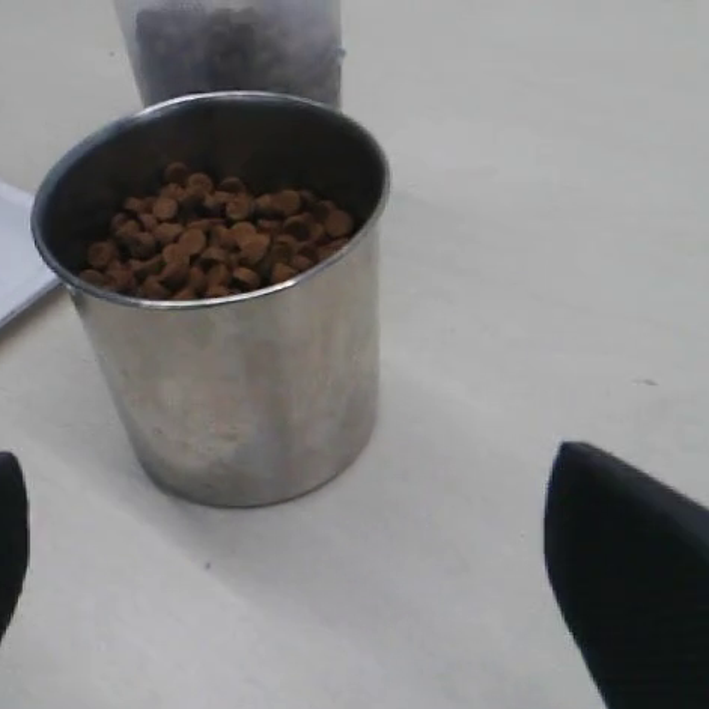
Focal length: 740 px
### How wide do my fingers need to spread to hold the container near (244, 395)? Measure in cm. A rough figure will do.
7 cm

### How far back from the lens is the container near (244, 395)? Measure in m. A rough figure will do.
0.16 m

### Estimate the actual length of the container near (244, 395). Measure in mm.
109 mm

